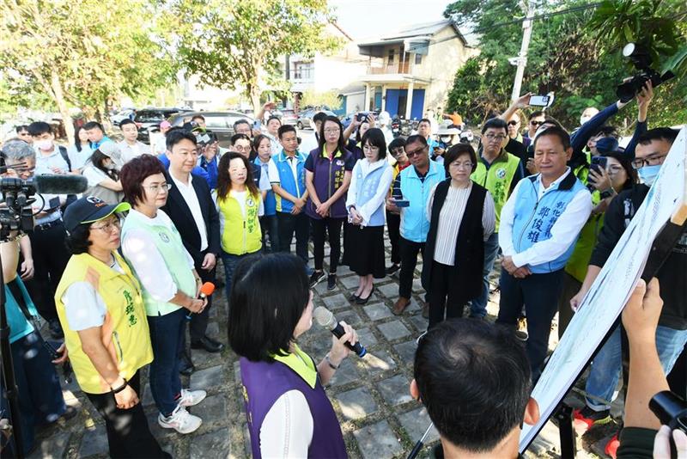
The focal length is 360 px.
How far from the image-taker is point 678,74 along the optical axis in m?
1.97

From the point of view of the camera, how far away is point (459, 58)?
2930 centimetres

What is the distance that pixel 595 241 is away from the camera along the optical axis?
2.82 metres

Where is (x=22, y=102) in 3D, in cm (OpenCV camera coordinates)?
(-951, -375, 1053)

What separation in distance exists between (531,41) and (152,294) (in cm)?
2172

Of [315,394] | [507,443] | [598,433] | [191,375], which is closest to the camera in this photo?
[507,443]

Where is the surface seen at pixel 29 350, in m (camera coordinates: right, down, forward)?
(-2.04, 0.79, 2.31)

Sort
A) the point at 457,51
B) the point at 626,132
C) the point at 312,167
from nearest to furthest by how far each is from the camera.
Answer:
1. the point at 312,167
2. the point at 626,132
3. the point at 457,51

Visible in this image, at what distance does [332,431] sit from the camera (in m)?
1.27

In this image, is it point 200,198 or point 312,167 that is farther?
point 312,167

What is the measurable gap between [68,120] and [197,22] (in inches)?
211

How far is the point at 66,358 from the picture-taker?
2.58m

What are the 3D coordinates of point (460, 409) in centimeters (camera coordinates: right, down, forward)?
(29, 44, 88)

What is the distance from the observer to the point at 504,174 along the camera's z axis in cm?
372

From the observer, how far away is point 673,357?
7.04 feet

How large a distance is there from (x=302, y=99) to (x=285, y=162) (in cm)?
2953

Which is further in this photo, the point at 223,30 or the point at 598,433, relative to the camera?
the point at 223,30

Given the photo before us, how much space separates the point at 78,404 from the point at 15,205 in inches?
74.3

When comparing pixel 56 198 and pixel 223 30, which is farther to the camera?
pixel 223 30

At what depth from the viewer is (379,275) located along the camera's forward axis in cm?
414

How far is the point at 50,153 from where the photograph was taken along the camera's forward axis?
4.45m

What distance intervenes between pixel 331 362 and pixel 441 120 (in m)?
18.7

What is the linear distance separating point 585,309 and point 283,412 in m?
1.09
